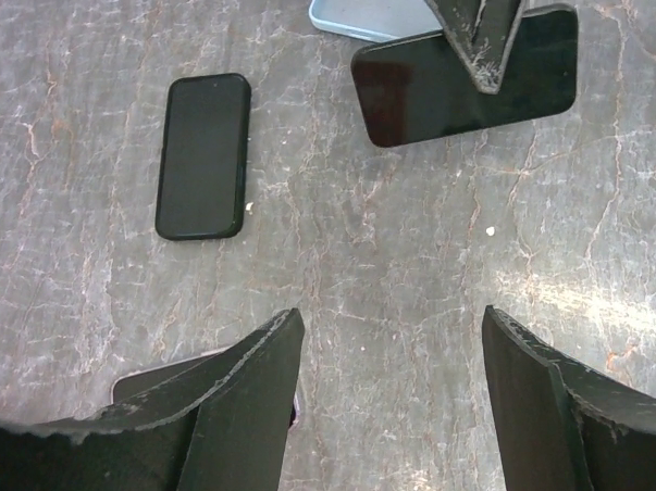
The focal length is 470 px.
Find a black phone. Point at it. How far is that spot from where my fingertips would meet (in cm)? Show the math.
Where the fingertips would meet: at (392, 320), depth ≈ 14.9 cm
Black phone: at (206, 130), depth ≈ 41.1 cm
Forward = object depth - fingertip depth = 41.1 - 14.9 = 26.2 cm
Right of the fingertips ≈ -16.7 cm
Down from the fingertips ≈ -13.4 cm
Total distance = sqrt(forward^2 + right^2 + down^2) = sqrt(26.2^2 + (-16.7)^2 + (-13.4)^2) = 33.8 cm
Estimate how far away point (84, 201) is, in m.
0.421
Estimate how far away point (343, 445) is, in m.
0.353
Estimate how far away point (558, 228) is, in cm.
37.0
